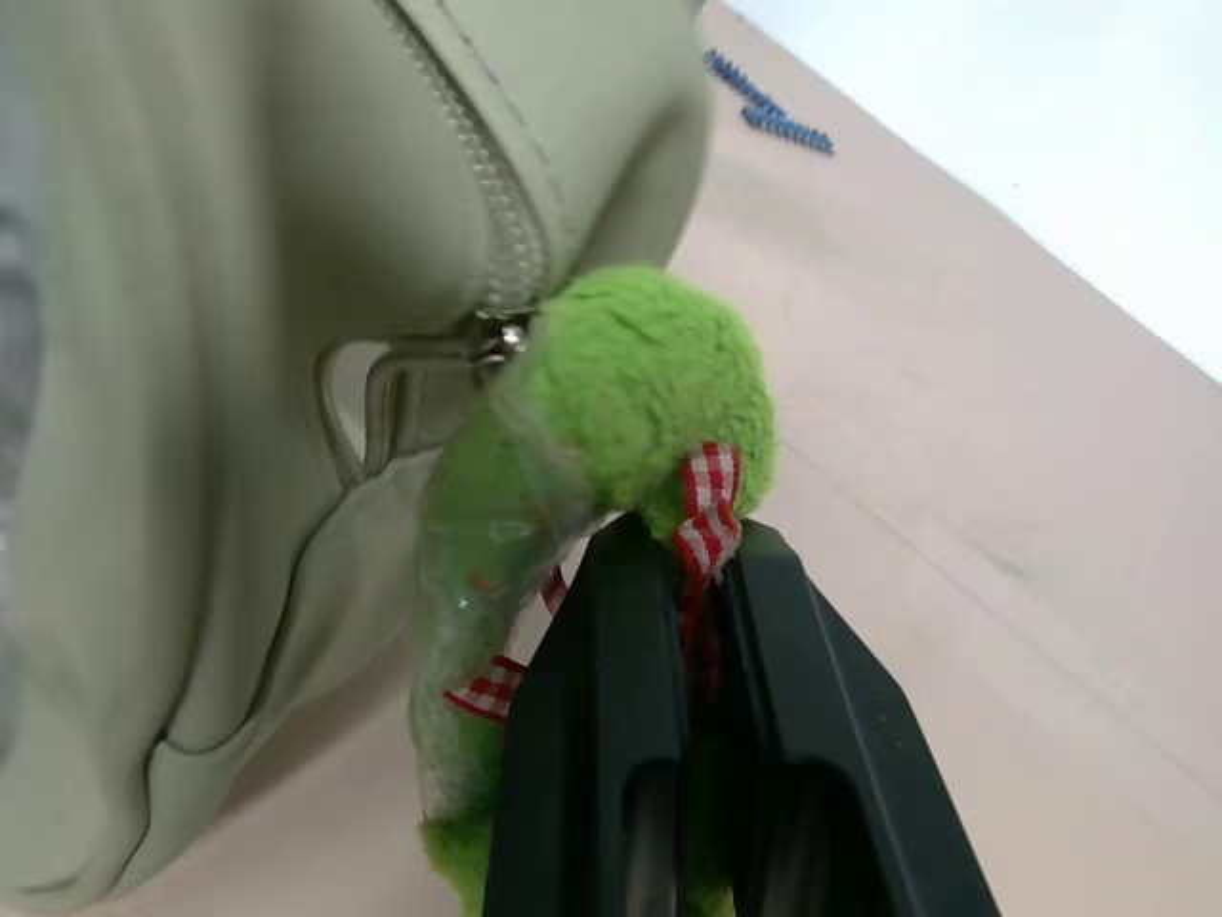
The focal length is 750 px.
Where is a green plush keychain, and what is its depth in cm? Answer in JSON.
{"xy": [638, 371], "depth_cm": 7.2}
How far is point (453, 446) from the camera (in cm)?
7.9
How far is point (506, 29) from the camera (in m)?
0.074
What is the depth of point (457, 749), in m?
0.082
